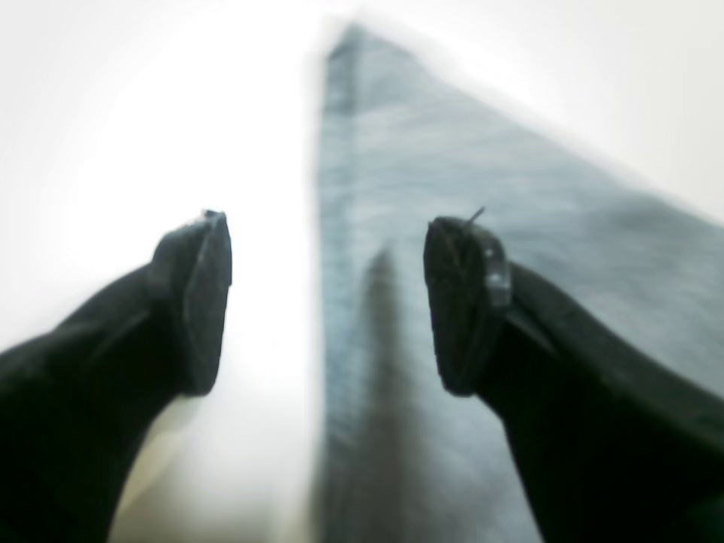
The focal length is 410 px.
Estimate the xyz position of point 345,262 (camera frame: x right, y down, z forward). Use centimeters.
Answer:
(-0.7, -0.4, 15.7)

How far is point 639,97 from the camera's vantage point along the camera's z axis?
22.4cm

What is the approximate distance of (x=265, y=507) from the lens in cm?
13.9

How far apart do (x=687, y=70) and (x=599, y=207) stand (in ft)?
0.373

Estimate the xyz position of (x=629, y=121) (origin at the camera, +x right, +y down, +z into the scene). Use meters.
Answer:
(0.137, -0.077, 0.220)

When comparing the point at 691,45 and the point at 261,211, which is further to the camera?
the point at 691,45

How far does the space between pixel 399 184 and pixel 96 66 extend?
4.57 inches

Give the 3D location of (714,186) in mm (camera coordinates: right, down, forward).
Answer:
(192, -46, 236)

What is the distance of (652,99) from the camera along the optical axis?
0.745 ft

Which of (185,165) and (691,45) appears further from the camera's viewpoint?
(691,45)

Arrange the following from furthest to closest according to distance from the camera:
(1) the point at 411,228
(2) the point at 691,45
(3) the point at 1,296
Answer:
(2) the point at 691,45, (1) the point at 411,228, (3) the point at 1,296

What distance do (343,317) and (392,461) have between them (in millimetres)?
57

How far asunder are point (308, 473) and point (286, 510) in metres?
0.014

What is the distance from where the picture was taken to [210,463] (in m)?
0.135

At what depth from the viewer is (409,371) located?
158mm

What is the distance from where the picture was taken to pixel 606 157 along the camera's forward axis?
21.1 centimetres

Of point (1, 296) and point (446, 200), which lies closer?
point (1, 296)

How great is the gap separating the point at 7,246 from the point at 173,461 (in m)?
0.087

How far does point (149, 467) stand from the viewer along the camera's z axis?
0.129 meters

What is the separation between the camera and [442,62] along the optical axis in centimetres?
18.3

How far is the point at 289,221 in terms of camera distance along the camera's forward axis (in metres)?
0.153

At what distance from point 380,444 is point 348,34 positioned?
16.3 cm

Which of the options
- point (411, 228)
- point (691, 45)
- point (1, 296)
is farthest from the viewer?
point (691, 45)
